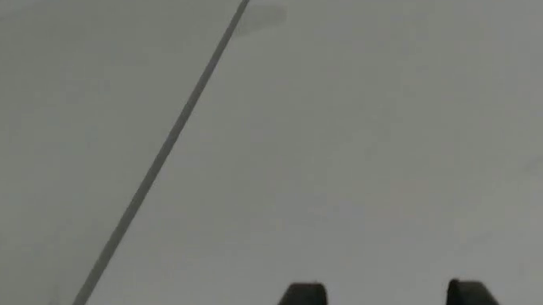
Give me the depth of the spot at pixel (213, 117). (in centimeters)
51.9
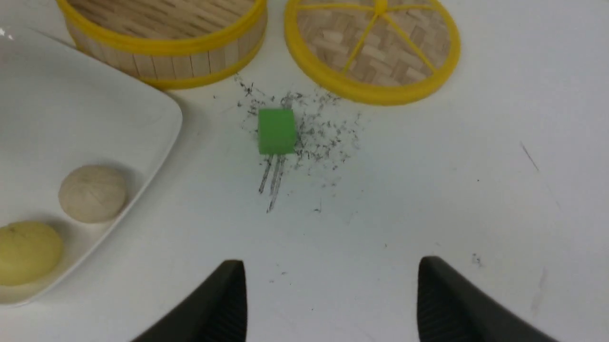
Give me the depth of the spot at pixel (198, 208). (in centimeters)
40.2
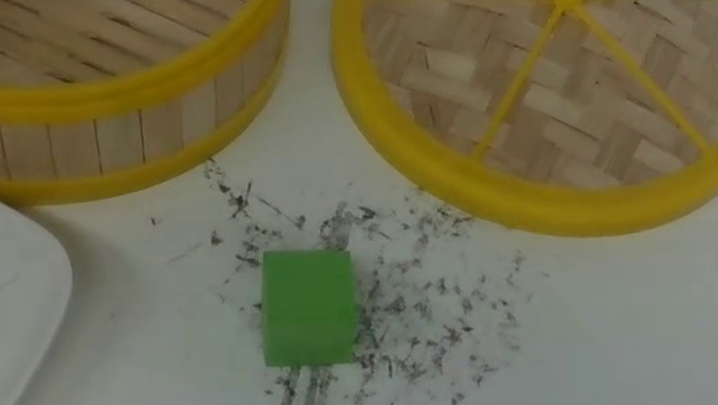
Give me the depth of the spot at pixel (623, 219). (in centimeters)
53.3
